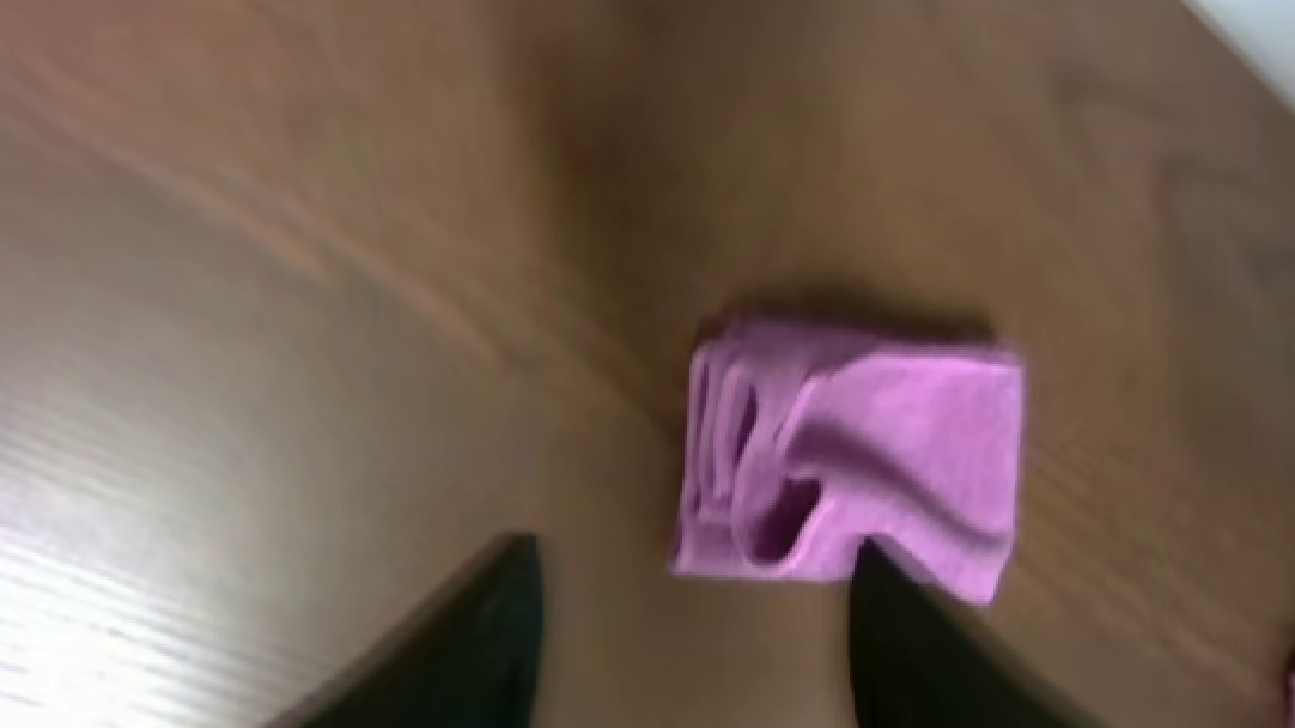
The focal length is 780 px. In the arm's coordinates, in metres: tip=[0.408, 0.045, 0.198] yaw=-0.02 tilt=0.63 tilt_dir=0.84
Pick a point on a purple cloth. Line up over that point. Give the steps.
Purple cloth: pixel (855, 427)
Spot straight below the gripper: (438, 390)
Offset right in the picture ≈ 0.159 m
Offset up in the picture ≈ -0.017 m
Picture right, in the arm's axes = (cos(yaw), sin(yaw)) = (cos(-0.02), sin(-0.02)) = (1.000, -0.020)
Picture up, in the arm's axes = (-sin(yaw), cos(yaw)) = (0.020, 1.000)
Move = offset right × picture right + offset up × picture up = 0.159 × (1.000, -0.020) + (-0.017) × (0.020, 1.000) = (0.159, -0.020) m
Goal = tip + move = (0.408, 0.045) + (0.159, -0.020) = (0.567, 0.025) m
Distance to move = √(0.159² + (-0.020)²) = 0.160 m
Lined up before the move (within 0.02 m)? 0.160 ≥ 0.02, so no
